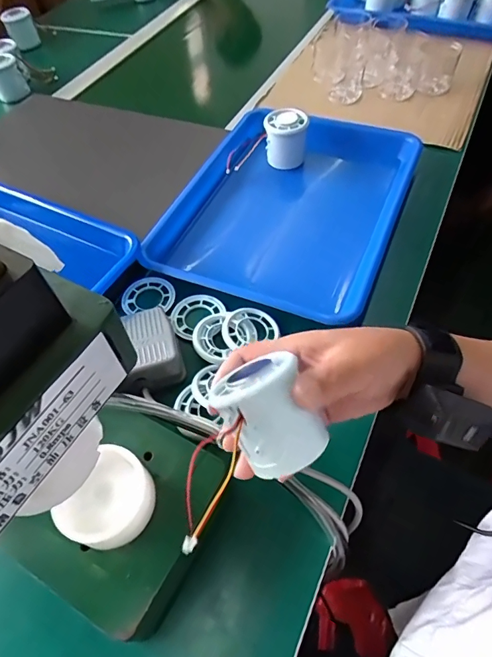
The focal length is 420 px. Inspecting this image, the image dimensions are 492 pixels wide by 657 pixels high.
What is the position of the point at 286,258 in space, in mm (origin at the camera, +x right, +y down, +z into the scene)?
(59, -103, 627)

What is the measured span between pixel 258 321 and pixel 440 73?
583mm

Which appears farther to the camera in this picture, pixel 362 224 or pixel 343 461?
pixel 362 224

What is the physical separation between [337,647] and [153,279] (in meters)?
0.47

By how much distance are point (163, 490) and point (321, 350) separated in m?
0.15

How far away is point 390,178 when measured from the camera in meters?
0.61

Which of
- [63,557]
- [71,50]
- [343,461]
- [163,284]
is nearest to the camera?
[63,557]

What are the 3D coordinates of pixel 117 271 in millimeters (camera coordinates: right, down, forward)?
(-139, -61, 459)

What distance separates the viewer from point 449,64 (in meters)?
0.68

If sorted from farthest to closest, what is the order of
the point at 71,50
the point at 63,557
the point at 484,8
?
the point at 71,50 > the point at 484,8 > the point at 63,557

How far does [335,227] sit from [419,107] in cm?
24.4

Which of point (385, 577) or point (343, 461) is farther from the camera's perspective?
point (385, 577)

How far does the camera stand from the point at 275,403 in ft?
0.75

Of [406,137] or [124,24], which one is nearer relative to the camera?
[406,137]

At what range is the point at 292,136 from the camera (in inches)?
21.26

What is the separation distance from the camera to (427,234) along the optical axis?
2.514 ft

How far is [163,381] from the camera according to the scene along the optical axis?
39.0 cm

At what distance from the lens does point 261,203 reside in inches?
23.43

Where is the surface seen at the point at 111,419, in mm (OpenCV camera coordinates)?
(-105, 71, 333)

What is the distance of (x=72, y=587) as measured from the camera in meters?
0.27

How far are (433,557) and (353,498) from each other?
0.888 ft

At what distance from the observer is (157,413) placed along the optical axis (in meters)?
0.34

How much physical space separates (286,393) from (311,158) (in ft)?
1.56
